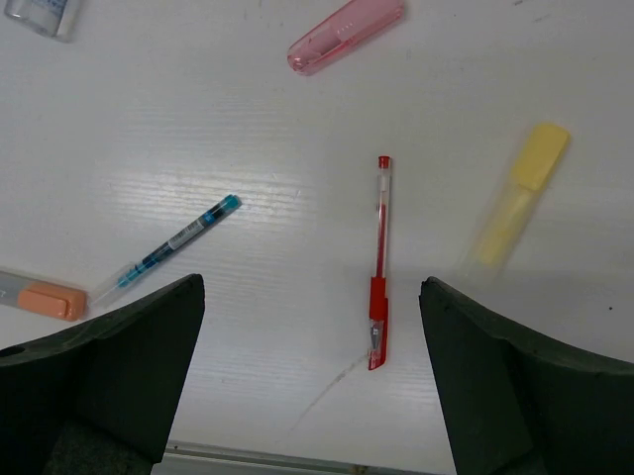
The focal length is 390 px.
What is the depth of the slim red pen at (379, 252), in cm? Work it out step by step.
True size: about 14.8 cm
Endpoints: (377, 367), (381, 157)
Size in the image = sqrt((381 - 377)^2 + (367 - 157)^2) = 210 px
Distance = focal length * true size / size in the image = 390 * 14.8 / 210 = 27.5 cm
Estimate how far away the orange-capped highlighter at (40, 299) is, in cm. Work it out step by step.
True size: about 2.4 cm
Endpoints: (37, 313), (45, 282)
Size in the image = sqrt((45 - 37)^2 + (313 - 282)^2) = 32 px
Distance = focal length * true size / size in the image = 390 * 2.4 / 32 = 29.2 cm
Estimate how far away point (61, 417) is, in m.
0.07
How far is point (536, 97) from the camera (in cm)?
25.8
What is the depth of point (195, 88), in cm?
28.7
